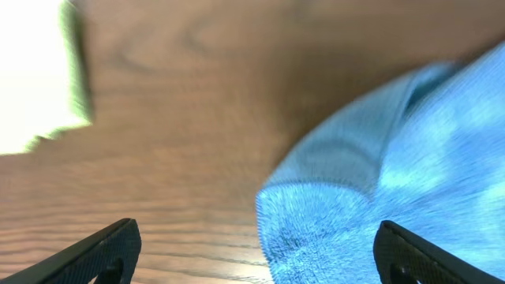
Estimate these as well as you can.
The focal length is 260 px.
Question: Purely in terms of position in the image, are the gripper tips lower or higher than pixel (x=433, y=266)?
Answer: Higher.

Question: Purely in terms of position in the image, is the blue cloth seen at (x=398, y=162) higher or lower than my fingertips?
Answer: Higher.

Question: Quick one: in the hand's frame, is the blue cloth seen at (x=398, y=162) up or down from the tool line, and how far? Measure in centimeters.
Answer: Down: 2.8 cm.

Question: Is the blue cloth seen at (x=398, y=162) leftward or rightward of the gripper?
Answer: Right.

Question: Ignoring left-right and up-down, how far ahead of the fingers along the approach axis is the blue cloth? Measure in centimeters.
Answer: 10.0 cm.

